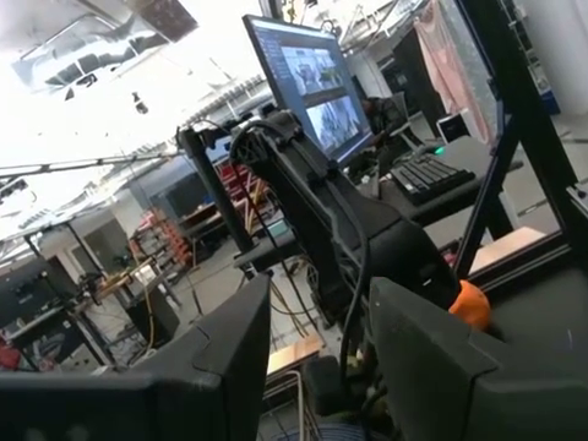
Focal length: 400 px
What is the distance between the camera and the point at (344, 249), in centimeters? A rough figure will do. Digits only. 33
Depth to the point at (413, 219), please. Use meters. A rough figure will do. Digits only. 0.96
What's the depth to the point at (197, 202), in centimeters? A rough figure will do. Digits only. 501
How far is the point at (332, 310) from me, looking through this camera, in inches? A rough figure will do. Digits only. 23
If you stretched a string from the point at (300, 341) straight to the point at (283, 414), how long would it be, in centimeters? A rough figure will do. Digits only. 19
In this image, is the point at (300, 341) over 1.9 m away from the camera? no
